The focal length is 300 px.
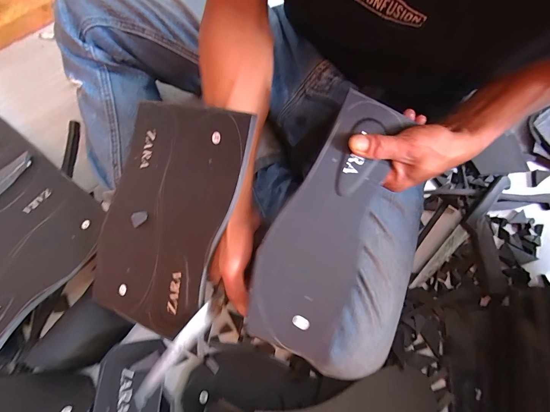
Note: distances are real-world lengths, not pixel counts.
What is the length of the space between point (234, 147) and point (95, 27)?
0.27m

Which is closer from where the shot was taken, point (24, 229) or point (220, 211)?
point (220, 211)

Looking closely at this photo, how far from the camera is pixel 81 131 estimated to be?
538 millimetres

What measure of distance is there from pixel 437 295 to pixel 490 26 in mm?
391

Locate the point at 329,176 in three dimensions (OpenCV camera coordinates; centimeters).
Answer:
(5.5, -3.0, 29.6)

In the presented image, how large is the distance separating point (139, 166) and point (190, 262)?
0.14m

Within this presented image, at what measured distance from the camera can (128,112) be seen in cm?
42.2

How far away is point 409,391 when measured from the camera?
0.40 m

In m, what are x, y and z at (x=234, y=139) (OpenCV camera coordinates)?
(-0.042, -0.069, 0.306)

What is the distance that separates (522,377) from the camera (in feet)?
1.21

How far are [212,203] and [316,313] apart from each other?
0.510 ft

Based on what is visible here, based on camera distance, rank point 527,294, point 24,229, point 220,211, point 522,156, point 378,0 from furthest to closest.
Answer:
point 522,156 → point 24,229 → point 527,294 → point 220,211 → point 378,0

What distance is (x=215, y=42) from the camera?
0.31 meters

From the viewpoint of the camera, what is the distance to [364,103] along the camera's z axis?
0.965 feet

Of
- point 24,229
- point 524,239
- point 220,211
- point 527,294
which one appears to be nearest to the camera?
point 220,211

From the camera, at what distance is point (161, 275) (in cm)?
34.5

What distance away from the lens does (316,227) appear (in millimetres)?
297

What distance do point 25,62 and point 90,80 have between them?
312 millimetres

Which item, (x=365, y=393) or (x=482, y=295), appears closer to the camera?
(x=365, y=393)

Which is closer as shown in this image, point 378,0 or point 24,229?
point 378,0

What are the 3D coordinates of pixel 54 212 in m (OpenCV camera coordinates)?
(-0.328, 0.009, 0.442)

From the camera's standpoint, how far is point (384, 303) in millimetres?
338

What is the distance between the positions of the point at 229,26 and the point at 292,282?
268 millimetres
